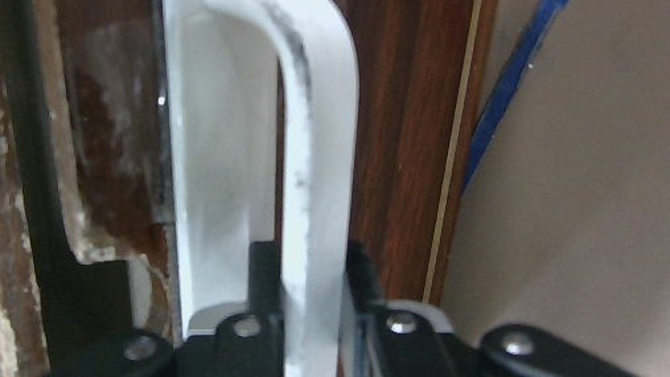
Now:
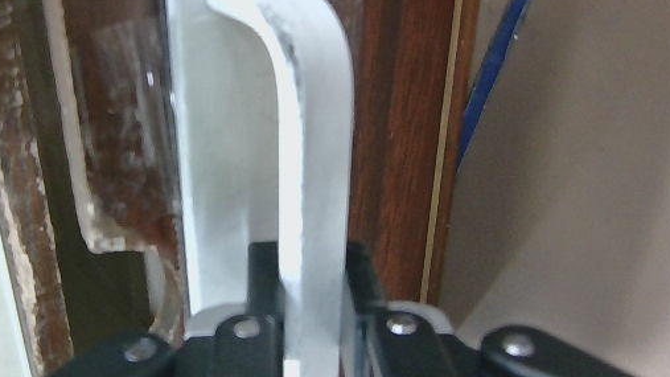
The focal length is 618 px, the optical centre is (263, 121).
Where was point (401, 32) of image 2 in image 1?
[414, 59]
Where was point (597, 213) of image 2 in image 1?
[613, 252]
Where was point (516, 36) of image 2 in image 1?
[530, 65]
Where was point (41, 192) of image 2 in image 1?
[26, 249]
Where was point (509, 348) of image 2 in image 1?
on the gripper
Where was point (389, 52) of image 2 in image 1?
[401, 80]
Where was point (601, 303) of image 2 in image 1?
[613, 345]
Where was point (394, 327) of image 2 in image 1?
on the gripper
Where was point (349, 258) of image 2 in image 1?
on the gripper
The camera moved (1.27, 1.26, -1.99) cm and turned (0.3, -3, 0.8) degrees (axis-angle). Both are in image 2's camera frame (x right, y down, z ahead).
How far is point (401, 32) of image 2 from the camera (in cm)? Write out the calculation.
In image 1: (414, 59)
Lens distortion: small
With the camera's turn undone = (414, 59) rotated by (-0.3, 3, -0.8) degrees = (448, 59)
Shift in x = 448 − 401 = 47 px
Pixels from centre = 448 − 263 = 185 px
Depth = (focal length × move right − pixels from centre × move ahead) ÷ shift = (618 × 1.27 − 185 × (-1.99)) ÷ 47 = (784.86 − (-368.15)) ÷ 47 = 1153.01 ÷ 47 = 24.5 cm
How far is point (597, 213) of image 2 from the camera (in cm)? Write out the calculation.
In image 1: (613, 252)
Lens distortion: small
With the camera's turn undone = (613, 252) rotated by (-0.3, 3, -0.8) degrees = (659, 254)
Shift in x = 659 − 597 = 62 px
Pixels from centre = 659 − 263 = 396 px
Depth = (focal length × move right − pixels from centre × move ahead) ÷ shift = (618 × 1.27 − 396 × (-1.99)) ÷ 62 = (784.86 − (-788.04)) ÷ 62 = 1572.9 ÷ 62 = 25.4 cm
